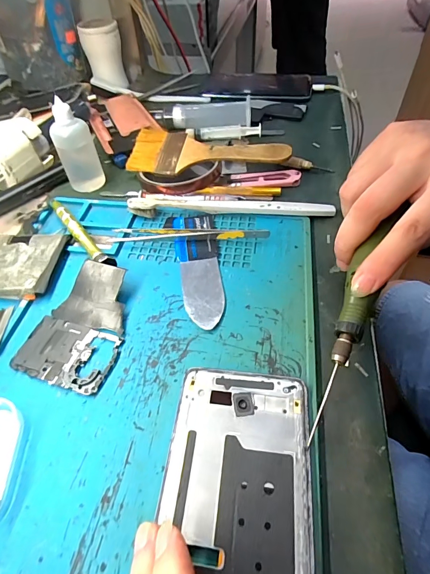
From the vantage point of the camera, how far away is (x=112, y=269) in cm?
25.2

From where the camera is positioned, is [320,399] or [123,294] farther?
[123,294]

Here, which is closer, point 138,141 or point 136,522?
point 136,522

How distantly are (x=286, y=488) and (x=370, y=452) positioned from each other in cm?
5.1

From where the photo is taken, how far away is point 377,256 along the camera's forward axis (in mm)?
200

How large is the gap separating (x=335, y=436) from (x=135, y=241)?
208 millimetres

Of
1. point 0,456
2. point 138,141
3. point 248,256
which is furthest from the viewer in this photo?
point 138,141

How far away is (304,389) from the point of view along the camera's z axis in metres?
0.199

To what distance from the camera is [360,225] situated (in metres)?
0.215

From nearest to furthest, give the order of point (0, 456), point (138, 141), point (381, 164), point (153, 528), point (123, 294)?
point (153, 528) → point (0, 456) → point (381, 164) → point (123, 294) → point (138, 141)

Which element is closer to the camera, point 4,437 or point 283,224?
point 4,437

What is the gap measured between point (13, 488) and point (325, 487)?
0.529 feet

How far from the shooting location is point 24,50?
1.458 ft

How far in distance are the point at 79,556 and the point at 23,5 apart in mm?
546

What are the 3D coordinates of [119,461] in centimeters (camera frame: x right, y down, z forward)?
(-5.2, 9.4, 18.3)

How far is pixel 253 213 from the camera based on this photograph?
0.995 feet

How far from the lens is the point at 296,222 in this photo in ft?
0.980

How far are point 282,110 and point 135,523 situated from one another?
0.450 metres

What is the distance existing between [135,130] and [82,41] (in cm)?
17.3

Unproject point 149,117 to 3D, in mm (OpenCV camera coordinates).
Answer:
(-79, -206, 413)

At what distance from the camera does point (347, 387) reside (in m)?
0.204

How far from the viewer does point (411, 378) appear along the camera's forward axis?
0.532 meters

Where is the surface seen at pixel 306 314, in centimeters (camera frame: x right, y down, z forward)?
(6.4, 1.9, 23.7)
